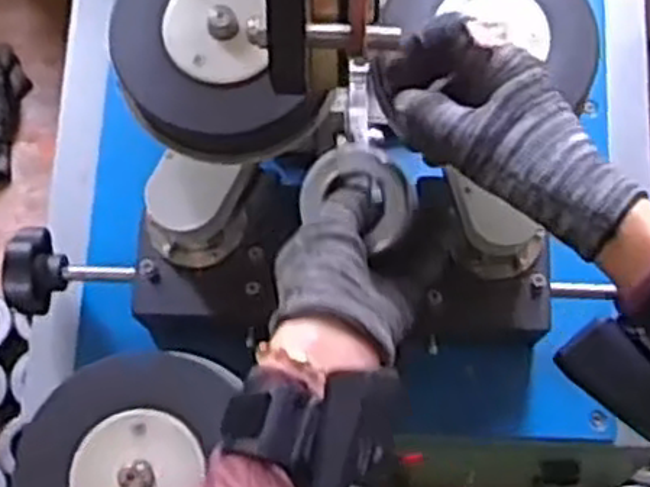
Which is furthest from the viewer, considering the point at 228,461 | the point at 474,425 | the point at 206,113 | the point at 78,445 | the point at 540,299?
the point at 474,425

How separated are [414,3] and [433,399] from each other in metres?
0.325

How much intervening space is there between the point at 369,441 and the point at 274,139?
247 mm

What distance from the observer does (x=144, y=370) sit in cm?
52.3

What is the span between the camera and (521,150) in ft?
1.534

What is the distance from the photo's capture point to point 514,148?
0.468m

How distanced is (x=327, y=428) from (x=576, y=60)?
0.951 ft

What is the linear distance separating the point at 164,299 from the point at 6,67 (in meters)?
0.484

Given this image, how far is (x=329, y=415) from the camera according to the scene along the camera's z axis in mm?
431

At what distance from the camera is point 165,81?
1.904 feet

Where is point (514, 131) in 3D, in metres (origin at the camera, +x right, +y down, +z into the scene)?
(0.093, -0.055, 0.470)

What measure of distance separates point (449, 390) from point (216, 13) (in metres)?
0.357

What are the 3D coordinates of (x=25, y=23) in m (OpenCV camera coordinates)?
(-0.338, -0.248, 1.116)

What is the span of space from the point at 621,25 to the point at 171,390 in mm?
528

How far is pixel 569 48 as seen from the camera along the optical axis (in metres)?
0.583

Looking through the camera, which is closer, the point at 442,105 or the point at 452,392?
the point at 442,105

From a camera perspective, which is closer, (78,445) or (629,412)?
(629,412)

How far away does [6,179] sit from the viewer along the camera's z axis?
1.038m

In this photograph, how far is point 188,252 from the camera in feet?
2.310

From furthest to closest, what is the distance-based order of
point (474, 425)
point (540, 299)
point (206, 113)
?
point (474, 425), point (540, 299), point (206, 113)

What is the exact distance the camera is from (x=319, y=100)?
596 millimetres

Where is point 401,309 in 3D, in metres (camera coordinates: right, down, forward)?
(0.042, 0.036, 0.525)
